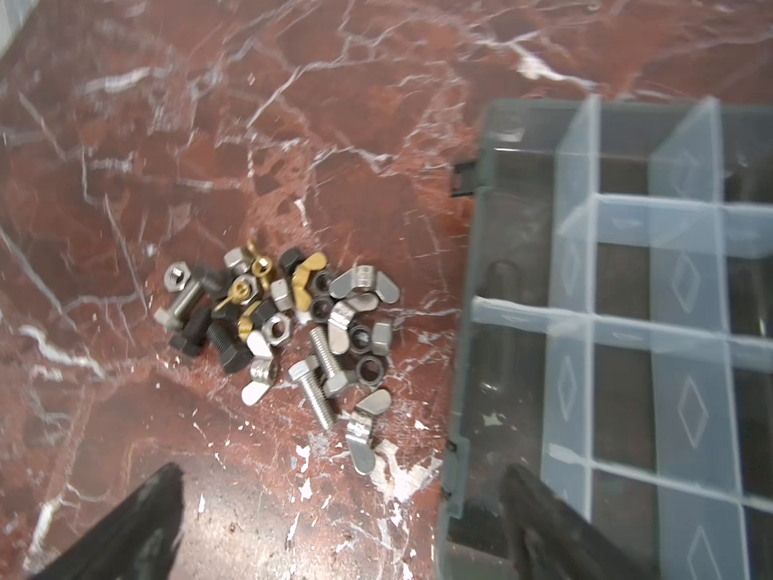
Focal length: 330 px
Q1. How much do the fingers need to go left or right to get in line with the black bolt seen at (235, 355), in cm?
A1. left by 8.4

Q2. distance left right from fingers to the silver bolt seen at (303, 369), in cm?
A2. left by 3.0

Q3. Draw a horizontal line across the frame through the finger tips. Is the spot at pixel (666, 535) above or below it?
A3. below

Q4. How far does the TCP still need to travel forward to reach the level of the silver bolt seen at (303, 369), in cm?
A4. 13.0

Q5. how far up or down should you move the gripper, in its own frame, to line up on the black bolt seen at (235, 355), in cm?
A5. down by 6.8

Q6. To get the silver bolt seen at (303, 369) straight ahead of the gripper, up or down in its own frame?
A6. down

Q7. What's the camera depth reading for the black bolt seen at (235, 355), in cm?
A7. 25.5

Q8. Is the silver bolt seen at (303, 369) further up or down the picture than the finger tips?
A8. up

